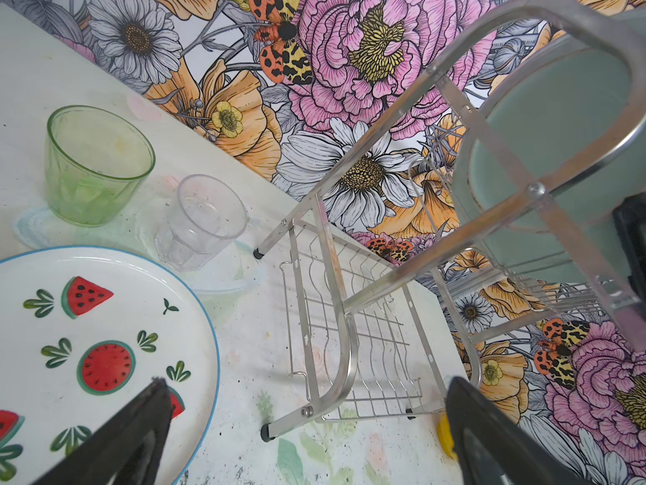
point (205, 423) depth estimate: 24.9 cm
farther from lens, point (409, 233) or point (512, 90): point (409, 233)
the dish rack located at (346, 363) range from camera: 25.2 cm
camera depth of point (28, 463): 17.4 cm
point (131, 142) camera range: 28.2 cm
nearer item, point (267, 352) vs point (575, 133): point (575, 133)
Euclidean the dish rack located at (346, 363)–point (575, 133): 25.3 cm
